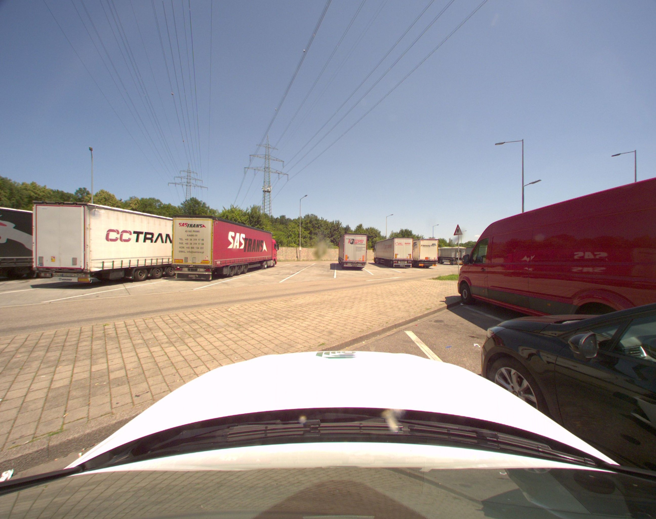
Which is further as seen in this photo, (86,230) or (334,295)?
(86,230)

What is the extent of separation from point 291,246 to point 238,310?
4490cm

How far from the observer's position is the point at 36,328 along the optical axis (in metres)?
5.34

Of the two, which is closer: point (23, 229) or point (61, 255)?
point (61, 255)

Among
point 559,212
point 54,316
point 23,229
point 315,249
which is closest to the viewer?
point 559,212

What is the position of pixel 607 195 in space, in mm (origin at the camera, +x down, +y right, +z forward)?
(-913, 4094, 3653)

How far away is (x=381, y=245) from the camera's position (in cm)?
4039

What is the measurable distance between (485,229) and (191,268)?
1564 centimetres

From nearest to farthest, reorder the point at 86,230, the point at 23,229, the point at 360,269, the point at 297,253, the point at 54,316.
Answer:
the point at 54,316, the point at 86,230, the point at 23,229, the point at 360,269, the point at 297,253

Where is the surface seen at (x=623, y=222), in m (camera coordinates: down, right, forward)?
(-0.49, 4.03, 3.40)

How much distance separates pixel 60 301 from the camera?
909cm

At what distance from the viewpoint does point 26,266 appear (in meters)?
14.4

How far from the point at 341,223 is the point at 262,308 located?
57.6 meters

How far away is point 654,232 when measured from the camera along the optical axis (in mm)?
3052

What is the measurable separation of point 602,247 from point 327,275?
1747cm

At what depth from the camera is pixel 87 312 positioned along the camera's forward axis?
692cm

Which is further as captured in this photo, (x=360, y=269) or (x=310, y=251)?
(x=310, y=251)

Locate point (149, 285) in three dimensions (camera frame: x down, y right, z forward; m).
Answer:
(1.47, -9.77, 13.11)

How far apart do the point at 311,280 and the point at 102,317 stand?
11.5m

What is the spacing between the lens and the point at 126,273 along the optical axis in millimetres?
13995

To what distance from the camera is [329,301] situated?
7.72 m

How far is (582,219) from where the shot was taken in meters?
4.02

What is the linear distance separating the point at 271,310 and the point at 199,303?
317cm
